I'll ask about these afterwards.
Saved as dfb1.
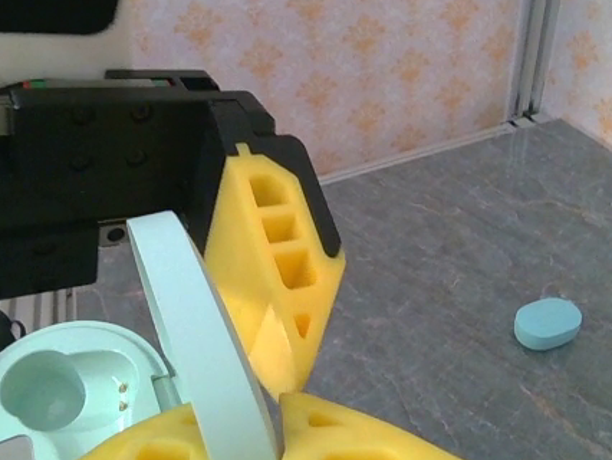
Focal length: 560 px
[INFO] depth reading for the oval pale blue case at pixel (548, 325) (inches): 21
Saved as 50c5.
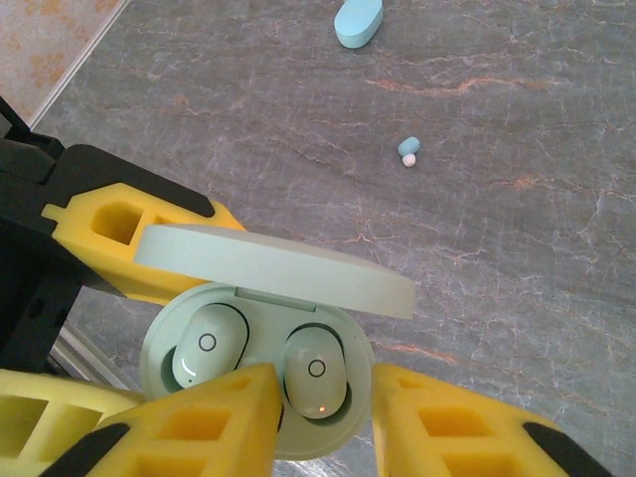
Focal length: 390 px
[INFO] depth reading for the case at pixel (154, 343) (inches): 4
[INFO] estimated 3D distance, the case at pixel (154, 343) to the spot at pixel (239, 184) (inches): 13
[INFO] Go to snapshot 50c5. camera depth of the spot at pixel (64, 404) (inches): 3
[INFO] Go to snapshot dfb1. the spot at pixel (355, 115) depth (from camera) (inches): 32
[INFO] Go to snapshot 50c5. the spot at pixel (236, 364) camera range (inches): 4
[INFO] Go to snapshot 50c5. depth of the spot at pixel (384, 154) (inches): 15
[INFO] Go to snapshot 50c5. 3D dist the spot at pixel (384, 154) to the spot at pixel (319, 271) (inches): 13
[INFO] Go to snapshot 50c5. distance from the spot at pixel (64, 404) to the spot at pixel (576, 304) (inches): 14
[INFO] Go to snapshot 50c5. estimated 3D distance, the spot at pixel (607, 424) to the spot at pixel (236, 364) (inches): 13
